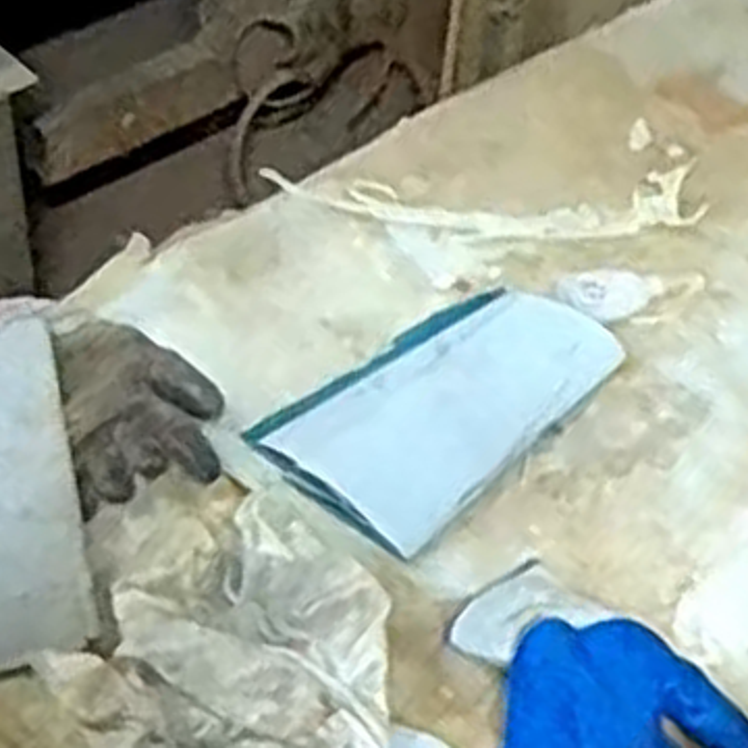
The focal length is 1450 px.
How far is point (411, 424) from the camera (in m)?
0.89
